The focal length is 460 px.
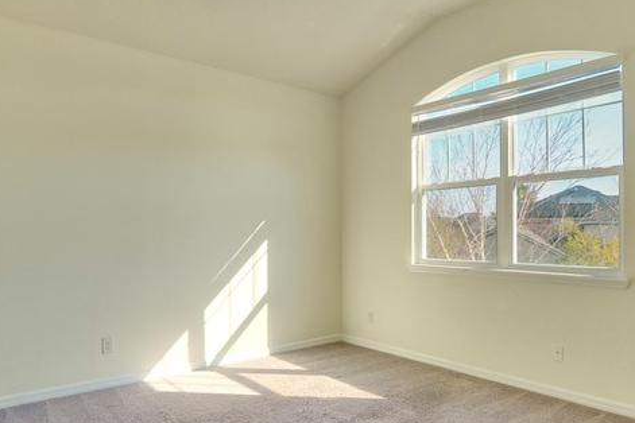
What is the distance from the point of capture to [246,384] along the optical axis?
3340mm

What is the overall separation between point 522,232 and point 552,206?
0.29 meters

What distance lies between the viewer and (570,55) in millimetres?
3045

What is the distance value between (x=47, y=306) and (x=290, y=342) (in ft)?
6.75

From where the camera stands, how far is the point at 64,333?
3102mm

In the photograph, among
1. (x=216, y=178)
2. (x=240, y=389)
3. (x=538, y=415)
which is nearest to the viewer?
(x=538, y=415)

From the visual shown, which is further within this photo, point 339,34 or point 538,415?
point 339,34

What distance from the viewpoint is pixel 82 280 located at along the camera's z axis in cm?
318

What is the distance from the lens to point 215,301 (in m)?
3.81

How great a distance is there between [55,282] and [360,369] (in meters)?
2.30

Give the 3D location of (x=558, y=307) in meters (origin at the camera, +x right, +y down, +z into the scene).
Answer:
(1.62, 0.65, 2.98)

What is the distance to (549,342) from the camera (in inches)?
119

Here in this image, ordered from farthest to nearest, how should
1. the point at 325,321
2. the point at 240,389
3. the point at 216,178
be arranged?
the point at 325,321 → the point at 216,178 → the point at 240,389

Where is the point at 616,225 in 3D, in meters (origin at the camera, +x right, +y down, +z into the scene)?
(1.88, 0.09, 2.80)

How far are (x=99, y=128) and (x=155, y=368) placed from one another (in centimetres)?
180

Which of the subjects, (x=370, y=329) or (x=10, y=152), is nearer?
(x=10, y=152)

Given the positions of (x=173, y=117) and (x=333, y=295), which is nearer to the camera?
(x=173, y=117)

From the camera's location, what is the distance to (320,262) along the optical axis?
4550 millimetres

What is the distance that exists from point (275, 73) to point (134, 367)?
266cm

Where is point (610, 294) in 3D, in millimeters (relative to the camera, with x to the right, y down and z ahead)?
(1811, 513, 2746)

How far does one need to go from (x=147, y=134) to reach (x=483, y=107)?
2548 millimetres

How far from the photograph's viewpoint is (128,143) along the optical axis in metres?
3.41

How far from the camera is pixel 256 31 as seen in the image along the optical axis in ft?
11.5
